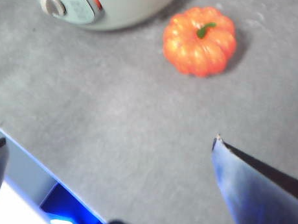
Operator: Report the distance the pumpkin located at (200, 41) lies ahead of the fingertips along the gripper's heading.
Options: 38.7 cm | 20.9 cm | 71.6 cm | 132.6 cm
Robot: 20.9 cm
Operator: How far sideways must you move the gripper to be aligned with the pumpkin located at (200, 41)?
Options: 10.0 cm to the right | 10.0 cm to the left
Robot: 10.0 cm to the right
